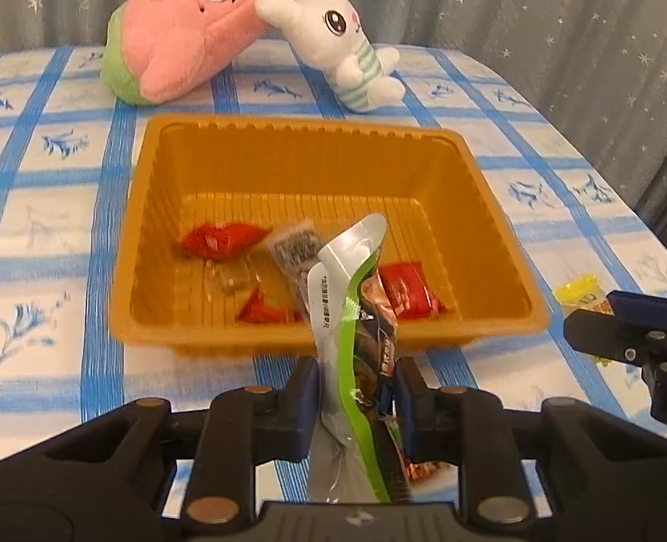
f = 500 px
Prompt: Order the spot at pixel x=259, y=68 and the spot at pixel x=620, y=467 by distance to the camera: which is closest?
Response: The spot at pixel x=620, y=467.

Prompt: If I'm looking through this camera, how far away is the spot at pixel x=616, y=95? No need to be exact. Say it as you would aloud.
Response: Forty inches.

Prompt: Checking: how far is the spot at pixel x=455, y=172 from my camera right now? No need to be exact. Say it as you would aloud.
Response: Sixteen inches.

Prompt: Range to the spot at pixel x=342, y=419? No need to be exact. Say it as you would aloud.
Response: Five inches.

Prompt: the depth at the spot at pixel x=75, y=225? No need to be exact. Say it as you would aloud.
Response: Fourteen inches.

